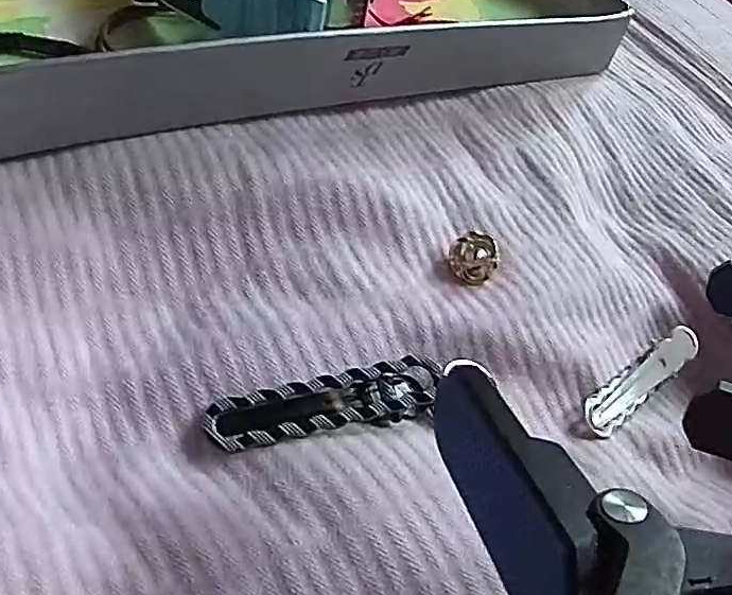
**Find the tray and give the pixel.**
column 178, row 97

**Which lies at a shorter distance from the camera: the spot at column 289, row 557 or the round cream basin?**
no round cream basin in this image

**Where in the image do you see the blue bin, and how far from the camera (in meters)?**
no blue bin in view

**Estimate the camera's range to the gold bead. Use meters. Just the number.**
0.186

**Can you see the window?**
no

